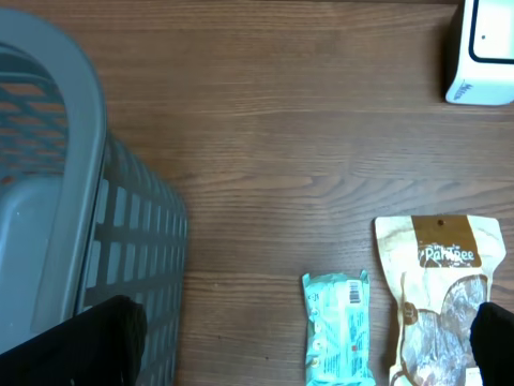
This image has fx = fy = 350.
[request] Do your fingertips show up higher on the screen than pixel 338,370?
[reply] yes
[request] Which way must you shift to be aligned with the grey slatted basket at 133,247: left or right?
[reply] left
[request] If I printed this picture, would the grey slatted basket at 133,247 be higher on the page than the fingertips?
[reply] yes
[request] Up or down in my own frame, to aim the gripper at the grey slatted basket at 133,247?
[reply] down
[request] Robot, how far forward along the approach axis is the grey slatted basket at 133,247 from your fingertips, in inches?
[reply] ~5.2 inches
